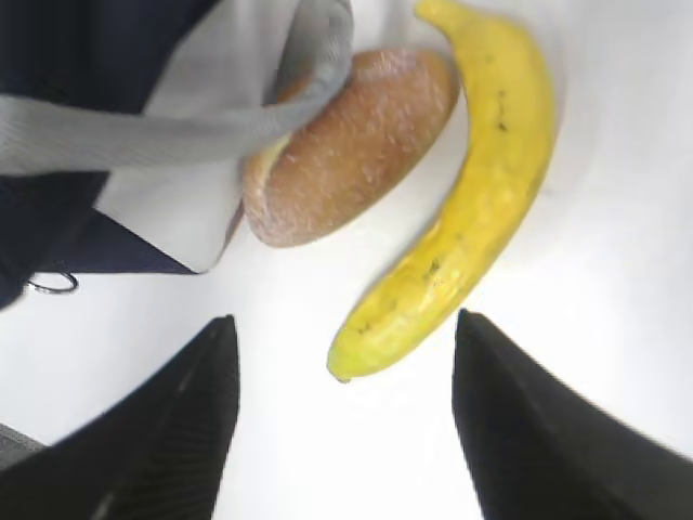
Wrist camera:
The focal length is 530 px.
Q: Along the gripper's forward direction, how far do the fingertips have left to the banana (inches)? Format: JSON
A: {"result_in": 4.3}
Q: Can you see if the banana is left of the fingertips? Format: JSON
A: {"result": false}
